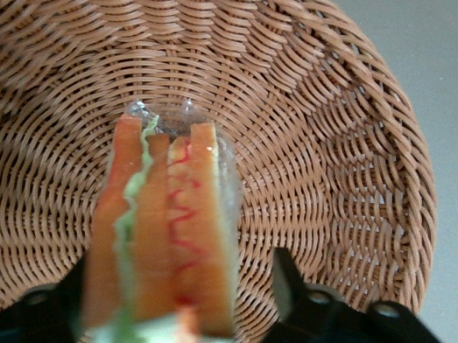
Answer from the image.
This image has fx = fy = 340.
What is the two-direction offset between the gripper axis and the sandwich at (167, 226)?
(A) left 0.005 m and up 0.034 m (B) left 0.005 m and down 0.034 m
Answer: A
